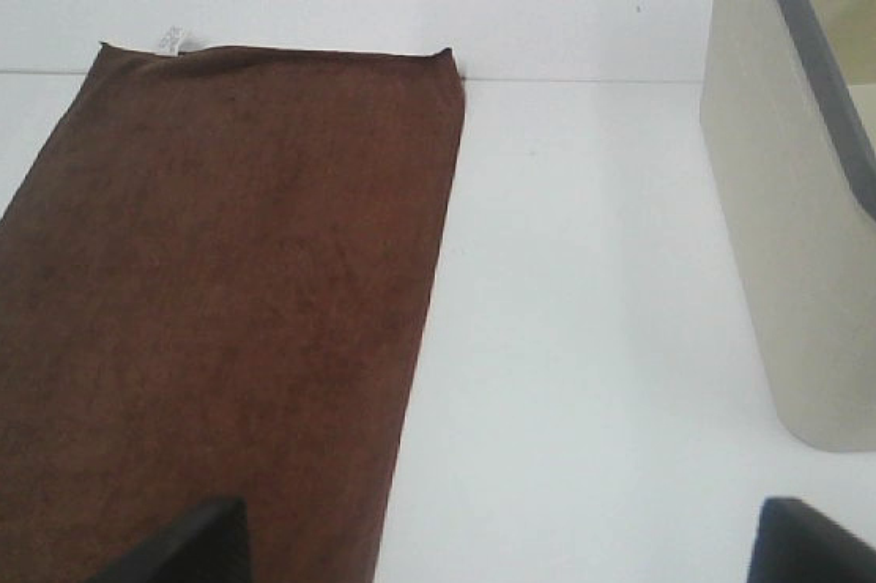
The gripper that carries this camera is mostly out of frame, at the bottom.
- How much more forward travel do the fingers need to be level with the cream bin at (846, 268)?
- About 23.4 cm.
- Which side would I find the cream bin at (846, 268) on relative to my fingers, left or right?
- Right.
